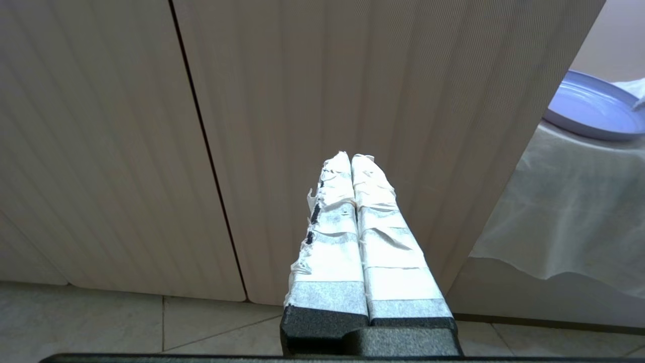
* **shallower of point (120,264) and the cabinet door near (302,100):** The cabinet door near (302,100).
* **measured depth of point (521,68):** 351 millimeters.
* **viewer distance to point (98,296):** 760 millimeters.
